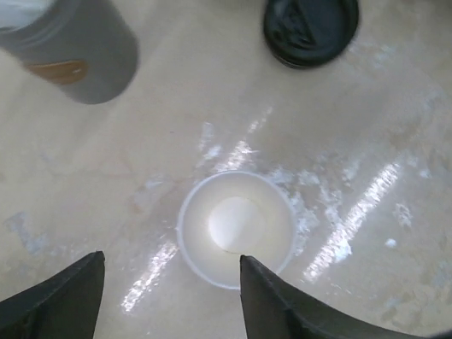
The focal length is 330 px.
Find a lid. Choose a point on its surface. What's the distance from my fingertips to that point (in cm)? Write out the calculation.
Where the fingertips would meet: pixel (170, 262), depth ≈ 14.8 cm
Lid: pixel (306, 32), depth ≈ 32.9 cm
Forward = object depth - fingertip depth = 32.9 - 14.8 = 18.1 cm
Right of the fingertips ≈ 12.5 cm
Down from the fingertips ≈ -20.0 cm
Total distance = sqrt(forward^2 + right^2 + down^2) = sqrt(18.1^2 + 12.5^2 + (-20.0)^2) = 29.7 cm
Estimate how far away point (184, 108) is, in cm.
36.6
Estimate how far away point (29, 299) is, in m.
0.09
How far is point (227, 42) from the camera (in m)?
0.36
